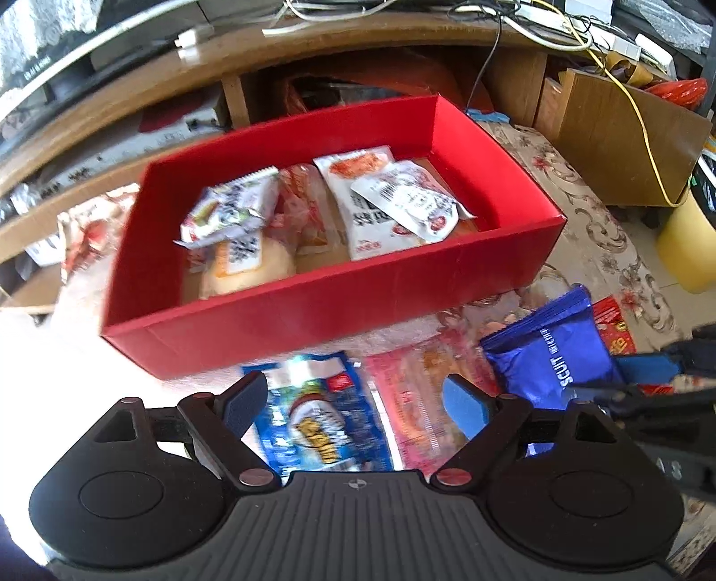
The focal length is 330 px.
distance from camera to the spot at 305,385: 18 cm
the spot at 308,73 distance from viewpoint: 34 cm
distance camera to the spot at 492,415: 9 cm
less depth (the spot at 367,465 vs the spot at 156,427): The spot at 156,427
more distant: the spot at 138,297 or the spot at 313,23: The spot at 313,23
